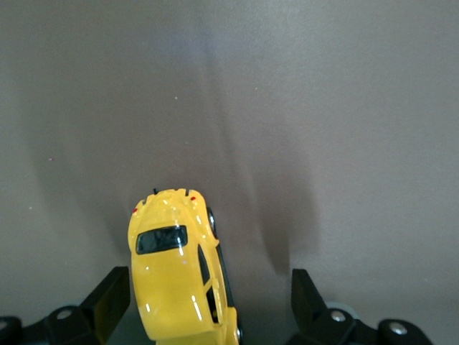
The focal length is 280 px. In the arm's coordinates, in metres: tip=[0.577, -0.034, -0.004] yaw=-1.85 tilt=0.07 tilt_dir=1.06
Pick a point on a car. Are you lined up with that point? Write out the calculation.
Car: at (178, 269)
Spot straight below the gripper: (212, 274)
Error right in the image ~ -0.010 m
Error up in the image ~ 0.021 m
Image right, in the arm's axes = (cos(yaw), sin(yaw)) = (cos(-1.85), sin(-1.85)) = (-0.276, -0.961)
Image up, in the arm's axes = (-sin(yaw), cos(yaw)) = (0.961, -0.276)
Move = error right * image right + error up * image up = -0.010 * (-0.276, -0.961) + 0.021 * (0.961, -0.276) = (0.023, 0.004) m
Goal = tip + move = (0.577, -0.034) + (0.023, 0.004) = (0.600, -0.030) m
Distance to move = sqrt(0.023**2 + 0.004**2) = 0.023 m
Lined up (within 0.02 m)? 0.023 >= 0.02, so no
